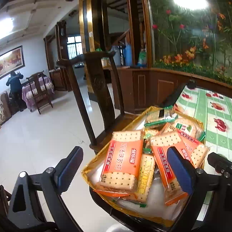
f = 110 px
1. Need depth of the dark wooden chair seen at (97,93) from the camera. Report lengths in centimetres. Number only.
61.8
2. Need depth of the surface at (78,203) from the camera. Report lengths in centimetres. Number only.
67.8
3. Need depth of the surface at (173,184) from the camera. Report lengths in centimetres. Number only.
11.2
